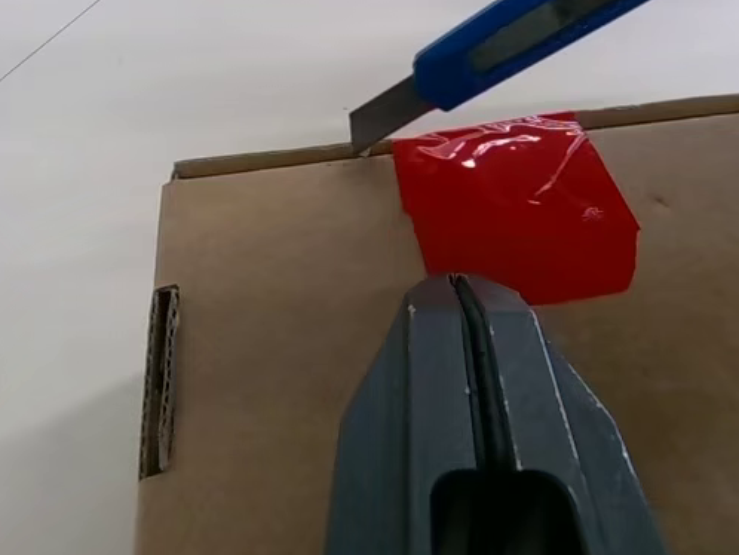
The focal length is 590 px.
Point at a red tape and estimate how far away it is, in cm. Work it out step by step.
Pixel: (514, 204)
Edges: (415, 231), (620, 196)
Apparent size = √((620 − 415)² + (231 − 196)²) = 208 px
True size ≈ 4.2 cm
Depth = focal length × true size ÷ apparent size = 590 × 4.2 ÷ 208 = 11.9 cm
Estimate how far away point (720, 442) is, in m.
0.09
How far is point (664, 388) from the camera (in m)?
0.10
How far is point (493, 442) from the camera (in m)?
0.06
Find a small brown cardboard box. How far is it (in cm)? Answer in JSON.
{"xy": [738, 368], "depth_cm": 10.0}
